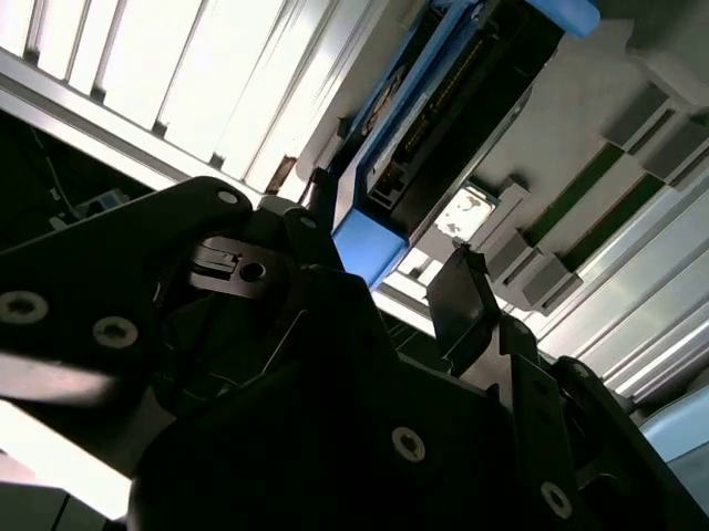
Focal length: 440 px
farthest of the spot at pixel 119,34 and the spot at pixel 127,196: the spot at pixel 127,196
sensor-to-spot at pixel 371,356 distance: 8 cm
depth offset the spot at pixel 636,204 relative to the spot at pixel 115,315: 21 cm
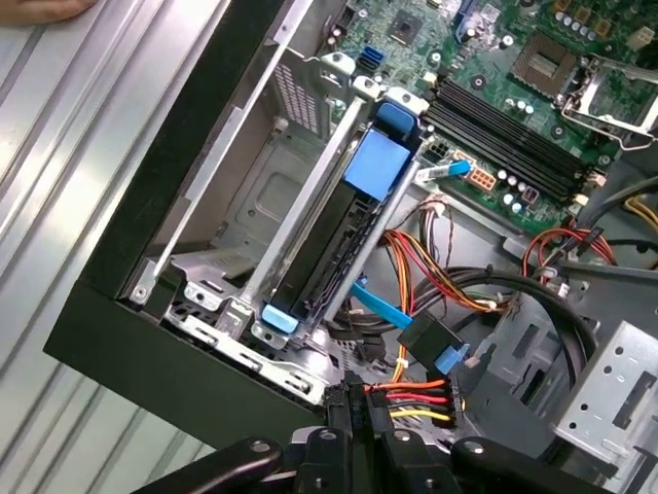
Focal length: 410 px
farthest of the spot at pixel 364,175 and the spot at pixel 102,77: the spot at pixel 102,77
sensor-to-spot at pixel 84,250 distance: 36 cm
depth offset the spot at pixel 517,200 relative to the spot at pixel 142,353: 15 cm
